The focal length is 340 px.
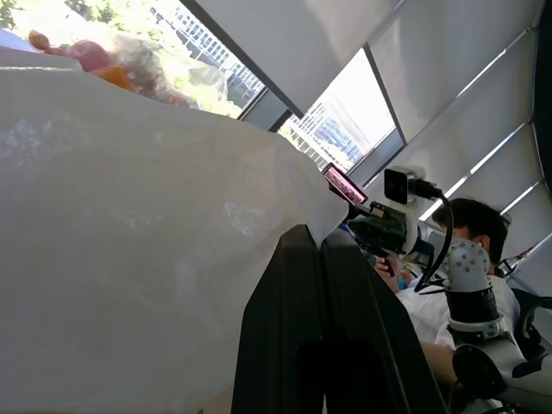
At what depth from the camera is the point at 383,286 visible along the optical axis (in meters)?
0.069

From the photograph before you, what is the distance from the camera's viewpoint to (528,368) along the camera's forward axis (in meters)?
0.365

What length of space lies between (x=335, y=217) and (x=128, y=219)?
0.067 metres

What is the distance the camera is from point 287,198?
0.106m

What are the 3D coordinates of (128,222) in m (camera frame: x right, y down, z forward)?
(-0.048, 0.004, 0.111)

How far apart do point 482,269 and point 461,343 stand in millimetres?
95

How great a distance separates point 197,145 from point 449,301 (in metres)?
0.417

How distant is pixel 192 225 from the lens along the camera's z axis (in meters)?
0.113

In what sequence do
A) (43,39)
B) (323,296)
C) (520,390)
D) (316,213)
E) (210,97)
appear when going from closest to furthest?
(323,296) → (316,213) → (520,390) → (43,39) → (210,97)

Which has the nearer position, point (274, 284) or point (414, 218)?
point (274, 284)

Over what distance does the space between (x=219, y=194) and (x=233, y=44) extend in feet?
3.293

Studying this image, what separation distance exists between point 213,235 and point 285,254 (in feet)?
0.139

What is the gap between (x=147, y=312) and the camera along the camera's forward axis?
104 millimetres

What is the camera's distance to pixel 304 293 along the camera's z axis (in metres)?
0.067

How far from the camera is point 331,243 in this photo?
0.081m

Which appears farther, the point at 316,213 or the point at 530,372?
the point at 530,372

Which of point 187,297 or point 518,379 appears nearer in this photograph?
point 187,297

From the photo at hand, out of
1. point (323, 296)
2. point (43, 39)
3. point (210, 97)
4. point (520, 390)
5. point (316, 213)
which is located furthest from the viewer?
point (210, 97)

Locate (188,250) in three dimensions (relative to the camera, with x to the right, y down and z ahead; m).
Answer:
(-0.028, 0.013, 0.111)

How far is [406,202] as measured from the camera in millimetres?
398

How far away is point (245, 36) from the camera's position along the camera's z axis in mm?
996

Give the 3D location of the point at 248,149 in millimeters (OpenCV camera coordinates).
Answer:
(-9, -20, 118)

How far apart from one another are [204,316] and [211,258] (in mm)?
18
